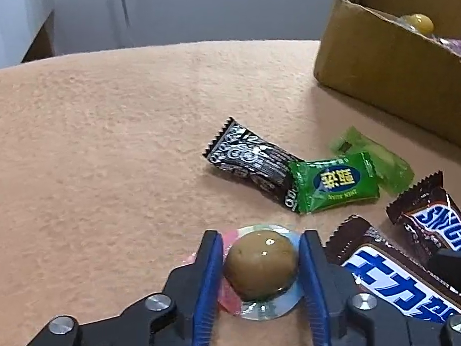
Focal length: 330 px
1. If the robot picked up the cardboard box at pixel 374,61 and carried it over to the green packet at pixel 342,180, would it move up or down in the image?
Down.
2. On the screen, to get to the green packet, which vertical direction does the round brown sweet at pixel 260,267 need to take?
Up.
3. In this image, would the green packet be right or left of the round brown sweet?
Right.
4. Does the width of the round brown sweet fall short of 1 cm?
No.
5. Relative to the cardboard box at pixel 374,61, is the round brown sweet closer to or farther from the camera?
Closer.
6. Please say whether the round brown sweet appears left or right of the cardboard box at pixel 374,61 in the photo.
Left.
